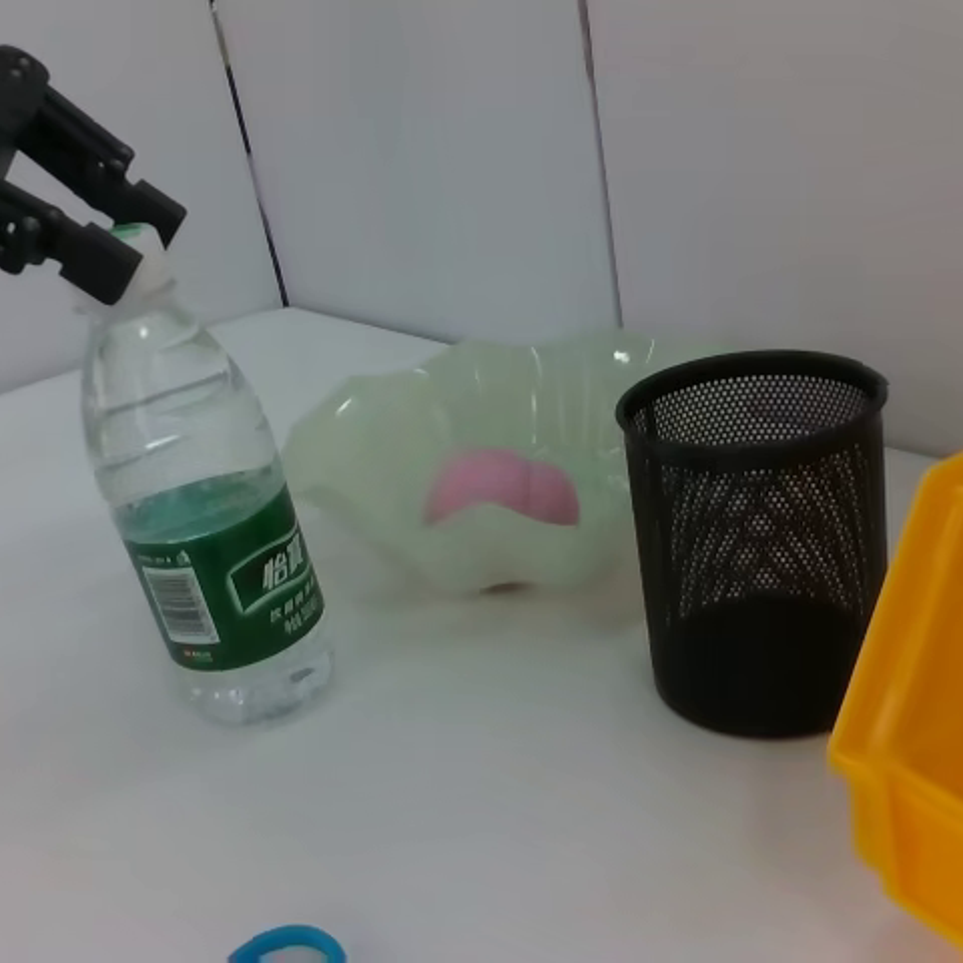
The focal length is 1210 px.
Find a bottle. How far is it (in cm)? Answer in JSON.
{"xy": [189, 480], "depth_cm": 40.6}
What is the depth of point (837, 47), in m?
0.523
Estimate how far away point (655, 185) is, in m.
0.635
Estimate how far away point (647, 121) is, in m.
0.622
